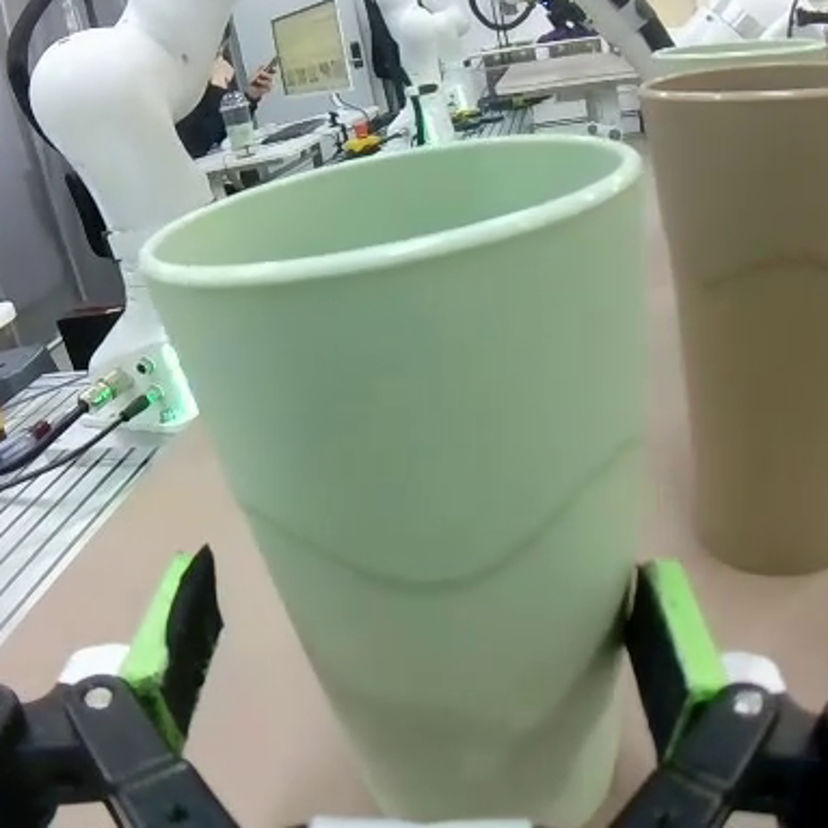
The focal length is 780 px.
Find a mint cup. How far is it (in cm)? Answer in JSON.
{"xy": [407, 336], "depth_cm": 8.7}
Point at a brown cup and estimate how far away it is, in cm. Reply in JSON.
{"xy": [783, 158], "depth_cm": 17.7}
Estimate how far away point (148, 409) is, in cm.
77.1
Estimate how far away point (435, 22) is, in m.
2.378
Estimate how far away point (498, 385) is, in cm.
9.2
